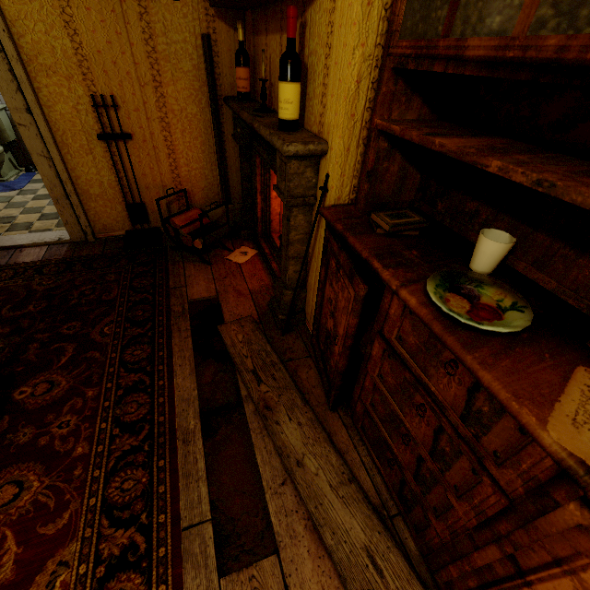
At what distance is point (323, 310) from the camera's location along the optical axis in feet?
5.60

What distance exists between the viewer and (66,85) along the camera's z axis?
87.4 inches

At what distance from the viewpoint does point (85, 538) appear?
1172 millimetres

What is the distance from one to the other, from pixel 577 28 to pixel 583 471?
32.8 inches

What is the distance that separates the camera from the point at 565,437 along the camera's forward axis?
2.01 ft

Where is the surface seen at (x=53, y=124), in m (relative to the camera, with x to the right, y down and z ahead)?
(-1.91, -1.34, 2.33)

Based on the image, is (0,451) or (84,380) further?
(84,380)

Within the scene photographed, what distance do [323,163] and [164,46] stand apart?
1870mm

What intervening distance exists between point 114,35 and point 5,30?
2.10 feet

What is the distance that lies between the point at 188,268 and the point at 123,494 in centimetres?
177

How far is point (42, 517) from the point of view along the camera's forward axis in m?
1.22

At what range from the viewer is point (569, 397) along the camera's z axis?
0.69 metres

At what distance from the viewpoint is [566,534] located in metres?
0.64

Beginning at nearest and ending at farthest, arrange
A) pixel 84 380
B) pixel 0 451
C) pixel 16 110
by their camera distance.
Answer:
pixel 0 451 < pixel 84 380 < pixel 16 110

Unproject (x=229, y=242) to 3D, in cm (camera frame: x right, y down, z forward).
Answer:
(-68, -54, 304)

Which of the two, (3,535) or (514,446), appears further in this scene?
(3,535)

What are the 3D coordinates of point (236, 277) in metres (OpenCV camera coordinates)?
(-0.51, -0.16, 2.59)

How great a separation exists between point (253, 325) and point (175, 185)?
69.5 inches

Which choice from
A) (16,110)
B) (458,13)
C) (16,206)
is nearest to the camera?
(458,13)

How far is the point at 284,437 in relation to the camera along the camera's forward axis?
4.89ft

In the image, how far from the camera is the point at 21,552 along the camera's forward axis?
44.5 inches

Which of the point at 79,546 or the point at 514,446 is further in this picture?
the point at 79,546

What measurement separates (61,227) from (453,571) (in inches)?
158
